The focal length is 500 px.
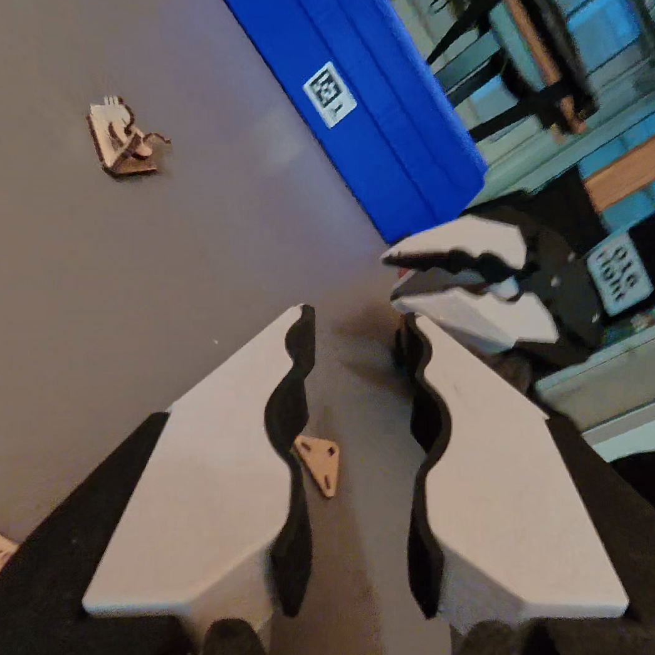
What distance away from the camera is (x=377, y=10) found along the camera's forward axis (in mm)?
405

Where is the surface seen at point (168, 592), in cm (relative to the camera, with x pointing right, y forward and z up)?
(-2.0, 6.4, -3.4)

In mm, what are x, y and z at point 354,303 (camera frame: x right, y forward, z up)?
(21, 344, 15)

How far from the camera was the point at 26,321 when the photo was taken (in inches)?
5.81

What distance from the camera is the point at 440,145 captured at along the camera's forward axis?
0.424 metres

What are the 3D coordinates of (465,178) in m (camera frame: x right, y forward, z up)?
(0.118, 0.425, 0.122)

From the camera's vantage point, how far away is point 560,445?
0.083 meters

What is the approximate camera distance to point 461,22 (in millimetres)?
1468

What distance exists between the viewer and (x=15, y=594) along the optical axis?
0.215 ft

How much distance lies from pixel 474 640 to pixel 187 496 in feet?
0.151

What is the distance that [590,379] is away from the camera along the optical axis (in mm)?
3735

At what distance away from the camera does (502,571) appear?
0.207 feet

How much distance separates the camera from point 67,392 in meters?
0.145
